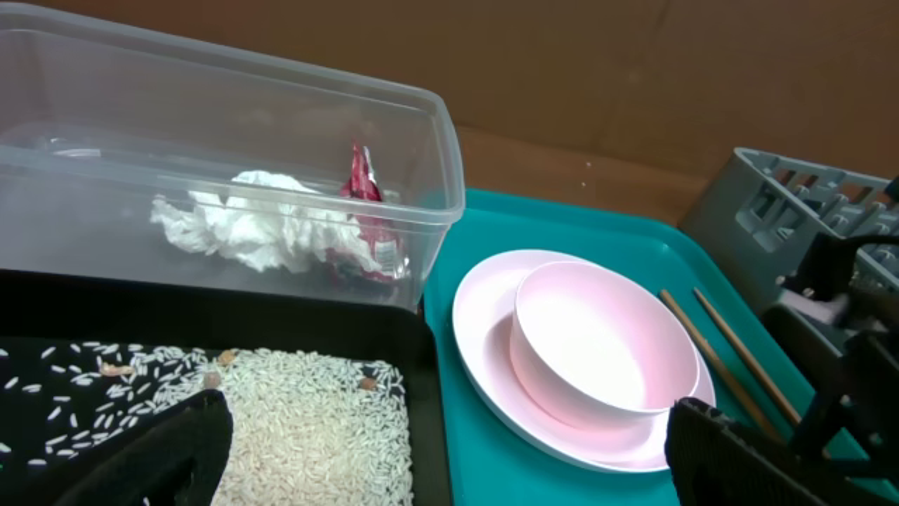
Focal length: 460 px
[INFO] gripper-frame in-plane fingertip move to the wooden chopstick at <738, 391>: right by 21.6cm, then down by 17.0cm
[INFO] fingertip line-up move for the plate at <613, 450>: right by 9.7cm, then down by 15.2cm
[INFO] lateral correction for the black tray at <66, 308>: left
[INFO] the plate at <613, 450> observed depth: 27.1cm
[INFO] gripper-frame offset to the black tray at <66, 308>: left by 19.9cm, then down by 5.6cm, then forward by 12.7cm
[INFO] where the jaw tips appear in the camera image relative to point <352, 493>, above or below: above
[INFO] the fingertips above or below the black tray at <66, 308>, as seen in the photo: below
